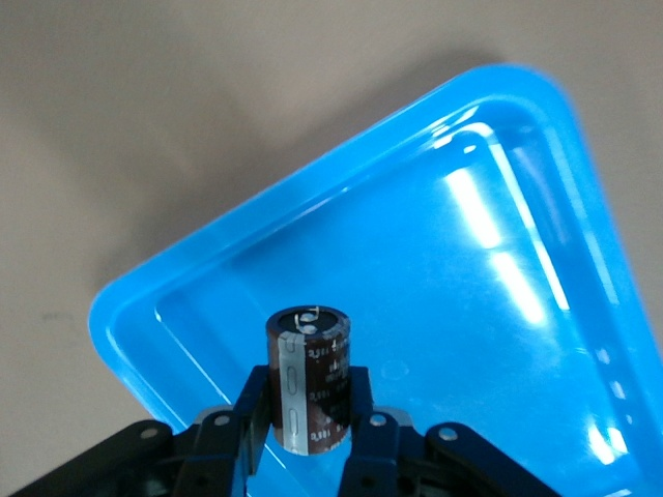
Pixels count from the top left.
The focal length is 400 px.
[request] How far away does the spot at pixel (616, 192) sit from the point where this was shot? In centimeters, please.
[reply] Approx. 20.4 cm.
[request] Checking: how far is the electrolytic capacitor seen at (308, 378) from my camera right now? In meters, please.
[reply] Approx. 0.133 m.
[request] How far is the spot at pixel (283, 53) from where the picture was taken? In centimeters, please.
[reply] Approx. 18.9 cm.
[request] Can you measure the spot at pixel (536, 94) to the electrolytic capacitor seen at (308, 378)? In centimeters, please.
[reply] Approx. 14.1 cm.
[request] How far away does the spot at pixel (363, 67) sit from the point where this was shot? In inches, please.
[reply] Approx. 7.5 in.
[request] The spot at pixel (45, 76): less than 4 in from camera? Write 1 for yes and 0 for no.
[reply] 0
